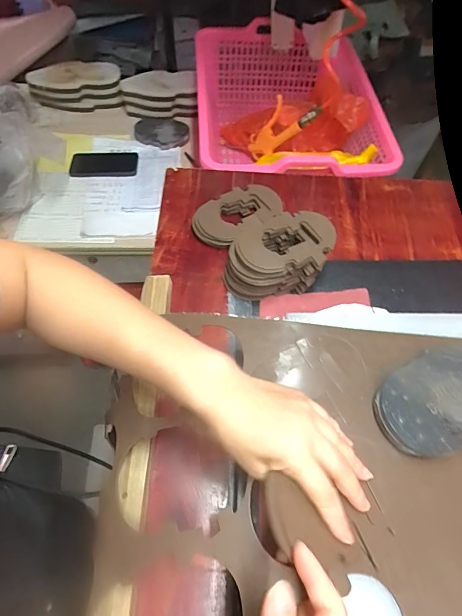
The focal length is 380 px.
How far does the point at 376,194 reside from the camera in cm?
60.0

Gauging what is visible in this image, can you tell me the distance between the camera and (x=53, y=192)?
845 millimetres

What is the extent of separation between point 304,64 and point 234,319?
2.740 ft

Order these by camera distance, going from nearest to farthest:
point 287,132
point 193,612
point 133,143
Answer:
point 193,612
point 287,132
point 133,143

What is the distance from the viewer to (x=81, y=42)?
4.978 feet

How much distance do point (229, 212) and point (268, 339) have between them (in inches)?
9.37

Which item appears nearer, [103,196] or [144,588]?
[144,588]

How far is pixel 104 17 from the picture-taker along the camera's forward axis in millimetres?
1517

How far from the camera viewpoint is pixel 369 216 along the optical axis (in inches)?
22.61

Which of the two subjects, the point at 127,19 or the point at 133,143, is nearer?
the point at 133,143

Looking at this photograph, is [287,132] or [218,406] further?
[287,132]

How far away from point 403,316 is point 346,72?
2.486ft

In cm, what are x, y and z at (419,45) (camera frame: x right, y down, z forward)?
(91.3, -127.0, 181.5)

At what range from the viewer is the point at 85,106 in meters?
0.982

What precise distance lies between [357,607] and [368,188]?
544 mm

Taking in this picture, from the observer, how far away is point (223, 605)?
1.080ft

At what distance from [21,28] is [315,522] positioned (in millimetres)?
1762

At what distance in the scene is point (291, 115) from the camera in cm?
82.2

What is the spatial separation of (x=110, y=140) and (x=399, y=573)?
957 mm

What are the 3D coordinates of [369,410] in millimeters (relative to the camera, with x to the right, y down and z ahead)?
(132, 98, 357)

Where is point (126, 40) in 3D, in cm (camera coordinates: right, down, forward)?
(-47.6, -122.1, 171.2)

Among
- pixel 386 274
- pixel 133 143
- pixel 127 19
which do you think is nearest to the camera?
pixel 386 274

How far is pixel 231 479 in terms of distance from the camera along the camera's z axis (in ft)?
1.238
